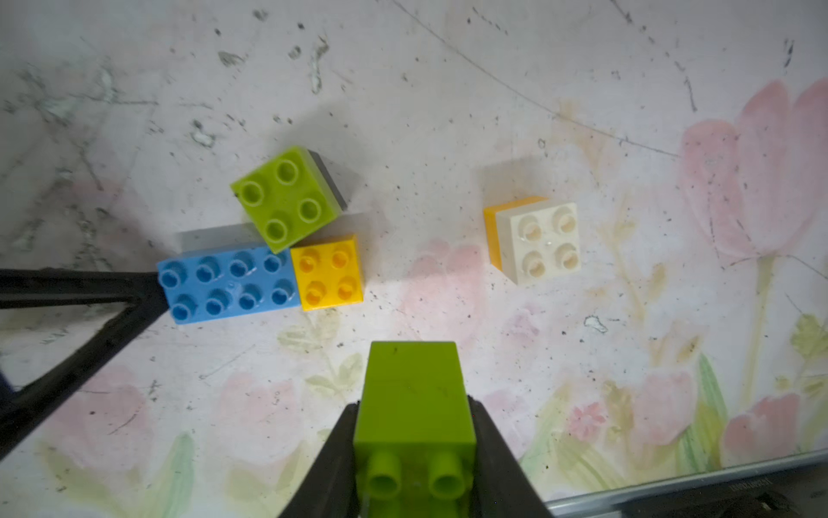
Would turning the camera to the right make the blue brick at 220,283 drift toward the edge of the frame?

Yes

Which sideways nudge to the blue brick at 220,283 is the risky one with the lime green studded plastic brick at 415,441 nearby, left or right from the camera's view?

Right

